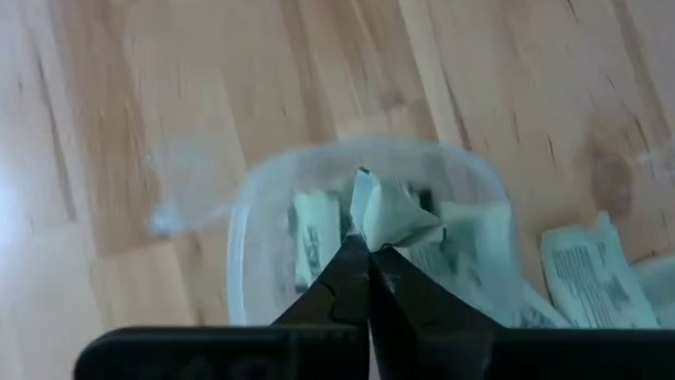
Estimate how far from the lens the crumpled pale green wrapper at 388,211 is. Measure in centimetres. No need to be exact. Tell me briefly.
The crumpled pale green wrapper at 388,211 has a depth from the camera of 11 centimetres.
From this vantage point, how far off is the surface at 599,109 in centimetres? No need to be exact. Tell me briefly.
In this image, the depth of the surface at 599,109 is roughly 15 centimetres.
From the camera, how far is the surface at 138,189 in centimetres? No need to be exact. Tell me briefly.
The surface at 138,189 lies at roughly 17 centimetres from the camera.
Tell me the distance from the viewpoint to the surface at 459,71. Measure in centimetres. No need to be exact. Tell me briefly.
Measured from the camera, the surface at 459,71 is 16 centimetres away.
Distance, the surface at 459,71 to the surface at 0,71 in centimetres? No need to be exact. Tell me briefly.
The real-world distance between the surface at 459,71 and the surface at 0,71 is approximately 22 centimetres.
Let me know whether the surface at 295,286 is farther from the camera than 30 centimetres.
no
